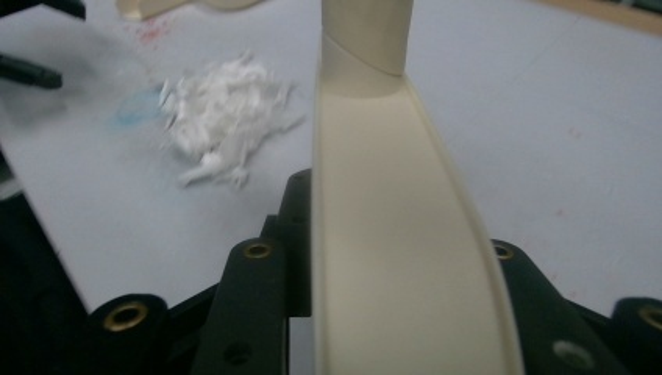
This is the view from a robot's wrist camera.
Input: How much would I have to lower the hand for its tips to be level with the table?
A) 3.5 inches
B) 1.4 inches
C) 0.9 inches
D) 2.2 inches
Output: A
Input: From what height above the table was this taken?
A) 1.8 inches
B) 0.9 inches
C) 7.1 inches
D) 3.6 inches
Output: C
